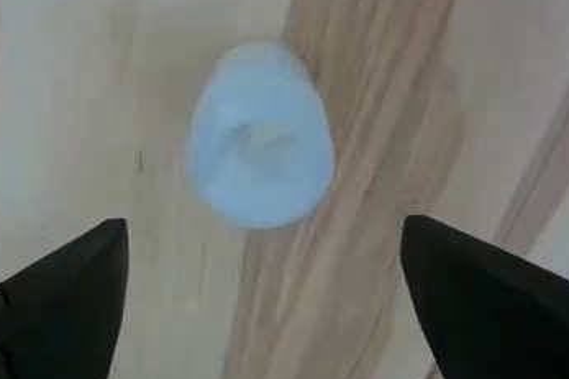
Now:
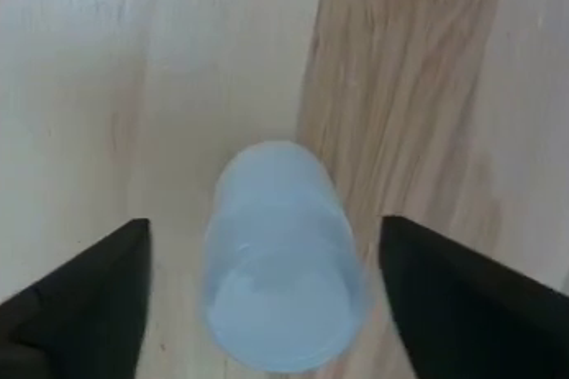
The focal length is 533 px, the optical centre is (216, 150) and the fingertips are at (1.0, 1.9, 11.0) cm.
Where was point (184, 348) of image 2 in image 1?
[167, 232]
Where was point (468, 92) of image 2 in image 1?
[445, 6]
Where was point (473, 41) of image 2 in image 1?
out of view
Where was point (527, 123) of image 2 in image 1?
[497, 39]
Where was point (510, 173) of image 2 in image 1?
[478, 84]
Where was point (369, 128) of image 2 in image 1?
[352, 33]
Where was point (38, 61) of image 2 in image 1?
out of view
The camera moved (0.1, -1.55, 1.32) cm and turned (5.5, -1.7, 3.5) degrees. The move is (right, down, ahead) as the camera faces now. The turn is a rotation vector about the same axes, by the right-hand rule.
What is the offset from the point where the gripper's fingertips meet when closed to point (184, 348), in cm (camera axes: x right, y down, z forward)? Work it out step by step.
Match in image 1: (167, 232)
Lens distortion: small
Corrected for the turn = (167, 232) rotated by (-5.5, 1.7, -3.5) degrees = (189, 287)
Shift in y = 287 - 348 = -61 px
Pixels from centre = 287 - 150 = 137 px
Depth = (focal length * move down - pixels from centre * move ahead) / shift = (533 * (-1.55) - 137 * 1.32) / (-61) = (-826.15 - 180.84) / (-61) = -1006.99 / (-61) = 16.5 cm
Right of the camera = (x - centre x) * depth / focal length = (184 - 216) * 16.5 / 533 = -1.0 cm
Down from the camera = (y - centre y) * depth / focal length = (348 - 150) * 16.5 / 533 = 6.1 cm
Offset = (right, down, depth) - fingertips = (-1.0, 6.1, 16.5) - (1.0, 1.9, 11.0) = (-2.0, 4.2, 5.5) cm
If I closed now, would that point be between the fingertips? no
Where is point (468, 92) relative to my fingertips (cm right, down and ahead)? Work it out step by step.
Match in image 1: (445, 6)
Lens distortion: small
Corrected for the turn = (445, 6) rotated by (-5.5, 1.7, -3.5) degrees = (451, 44)
Shift in y = 44 - 92 = -48 px
Pixels from centre = 44 - 150 = -106 px
Depth = (focal length * move down - pixels from centre * move ahead) / shift = (533 * (-1.55) - (-106) * 1.32) / (-48) = (-826.15 - (-139.92)) / (-48) = -686.23 / (-48) = 14.3 cm
Right of the camera = (x - centre x) * depth / focal length = (468 - 216) * 14.3 / 533 = 6.8 cm
Down from the camera = (y - centre y) * depth / focal length = (92 - 150) * 14.3 / 533 = -1.6 cm
Offset = (right, down, depth) - fingertips = (6.8, -1.6, 14.3) - (1.0, 1.9, 11.0) = (5.8, -3.5, 3.3) cm
If I closed now, would that point be between the fingertips? no
